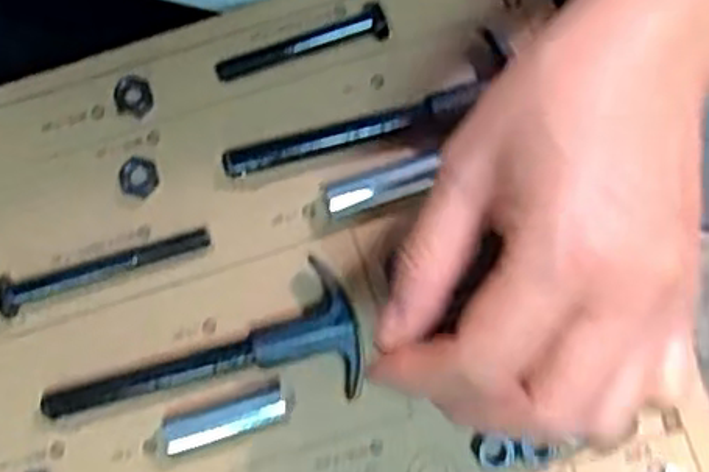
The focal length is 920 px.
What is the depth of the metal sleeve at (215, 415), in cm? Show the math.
Edge pixels: (157, 443), (287, 398)
Actual size ≈ 5.6 cm
Size in pixels = sqrt((287 - 157)^2 + (443 - 398)^2) = 138 px
Distance from the camera = focal length * actual size / size in pixels = 920 * 5.6 / 138 = 37.3 cm
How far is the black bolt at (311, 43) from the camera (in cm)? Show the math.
Edge pixels: (220, 81), (386, 17)
Actual size ≈ 7.7 cm
Size in pixels = sqrt((386 - 220)^2 + (81 - 17)^2) = 178 px
Distance from the camera = focal length * actual size / size in pixels = 920 * 7.7 / 178 = 39.8 cm
